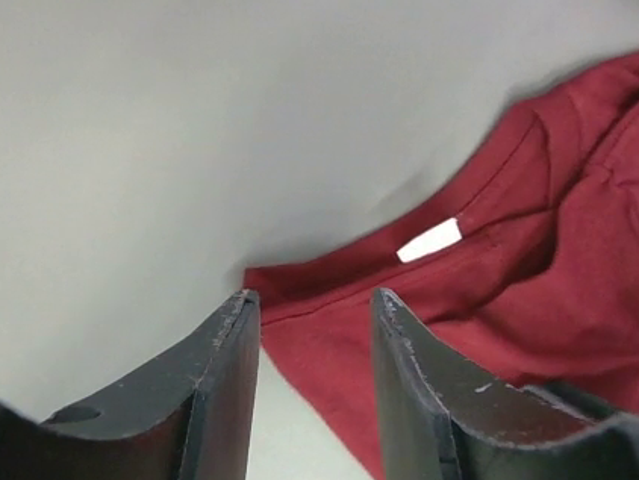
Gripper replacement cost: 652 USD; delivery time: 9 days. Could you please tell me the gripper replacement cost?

652 USD

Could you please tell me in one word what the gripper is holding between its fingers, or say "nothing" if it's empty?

Nothing

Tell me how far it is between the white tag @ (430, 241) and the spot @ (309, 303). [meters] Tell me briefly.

Just about 0.069 metres.

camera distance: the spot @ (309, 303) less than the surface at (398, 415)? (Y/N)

N

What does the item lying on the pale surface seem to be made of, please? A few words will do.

Soft woven or knitted fabric

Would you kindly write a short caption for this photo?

Gripper above a red garment

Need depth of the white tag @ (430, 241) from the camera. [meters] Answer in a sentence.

The camera is 0.300 metres from the white tag @ (430, 241).

